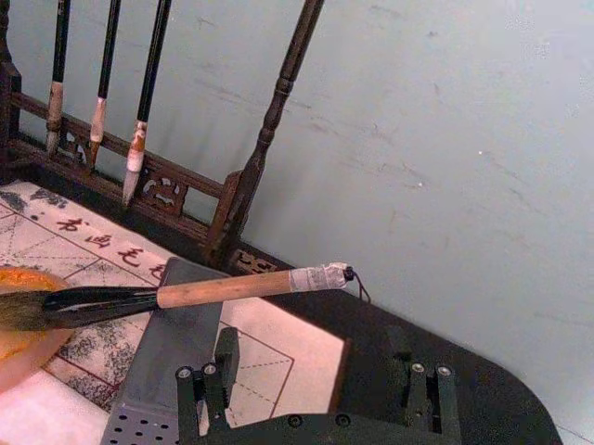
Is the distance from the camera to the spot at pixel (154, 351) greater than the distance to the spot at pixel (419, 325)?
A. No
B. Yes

A

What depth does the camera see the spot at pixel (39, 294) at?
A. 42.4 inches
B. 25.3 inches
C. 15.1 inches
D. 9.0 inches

D

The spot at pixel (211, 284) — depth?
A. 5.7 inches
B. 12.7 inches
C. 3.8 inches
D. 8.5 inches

D

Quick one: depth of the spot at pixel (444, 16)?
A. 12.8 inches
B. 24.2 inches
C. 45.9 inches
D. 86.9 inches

A

